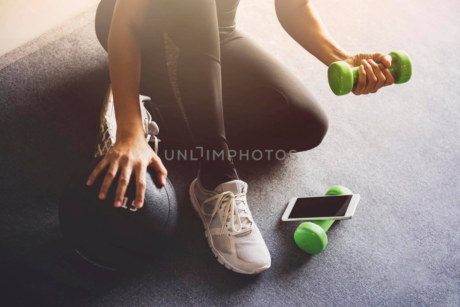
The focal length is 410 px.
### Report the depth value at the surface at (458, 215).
41.2in

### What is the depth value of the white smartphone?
36.2in

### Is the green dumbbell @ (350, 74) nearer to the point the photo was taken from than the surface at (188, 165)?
yes

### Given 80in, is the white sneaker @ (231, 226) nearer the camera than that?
yes

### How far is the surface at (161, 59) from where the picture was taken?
32.8in

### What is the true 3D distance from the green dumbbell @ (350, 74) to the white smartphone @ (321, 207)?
12.4in

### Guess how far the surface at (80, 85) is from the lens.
41.1in

